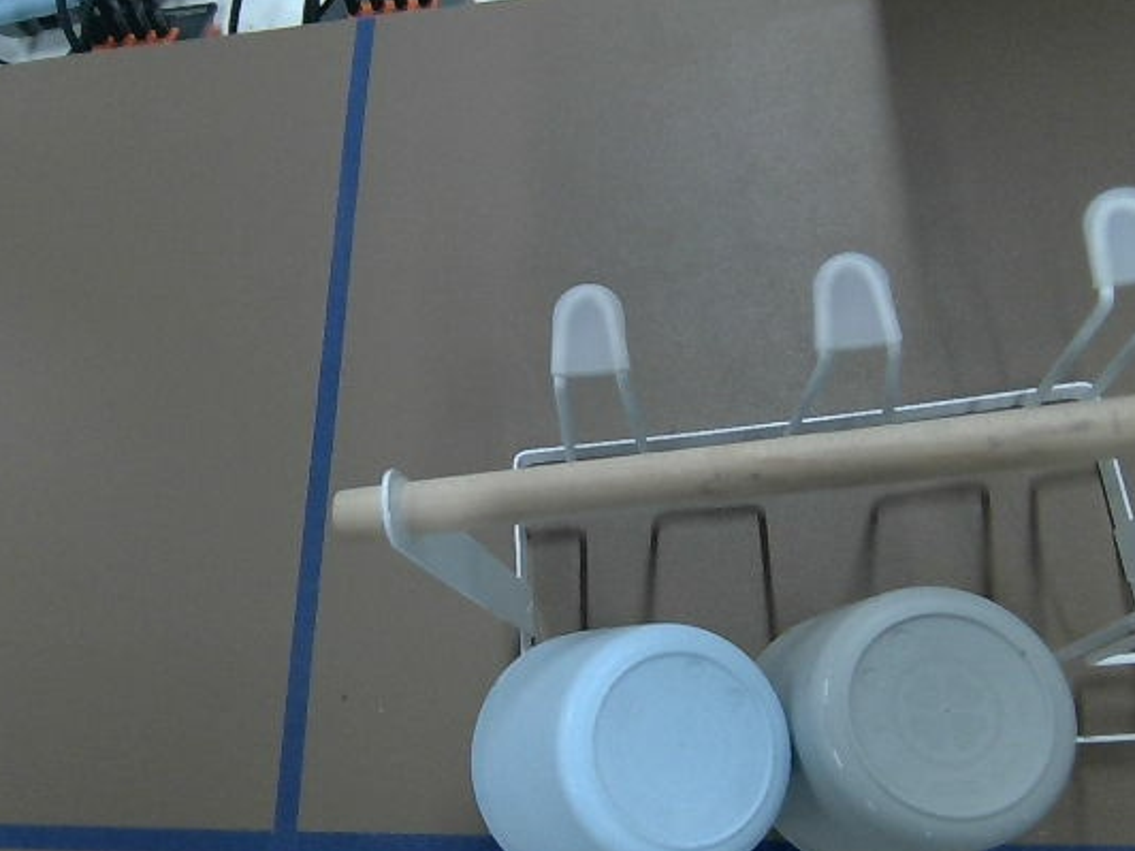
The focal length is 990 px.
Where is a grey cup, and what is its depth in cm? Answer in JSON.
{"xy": [924, 730], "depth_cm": 21.3}
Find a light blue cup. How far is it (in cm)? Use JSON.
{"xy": [630, 756], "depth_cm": 22.2}
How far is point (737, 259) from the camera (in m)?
0.429
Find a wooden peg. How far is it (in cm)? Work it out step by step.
Position in the image: (796, 474)
Opposite edges: (821, 434), (828, 487)
Apparent span = sqrt((828 - 821)^2 + (487 - 434)^2) = 53 px
Real span ≈ 1.2 cm
Distance = focal length * real span / apparent span = 990 * 1.2 / 53 = 22.4 cm
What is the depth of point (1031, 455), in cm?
21.2
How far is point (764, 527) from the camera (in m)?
0.389
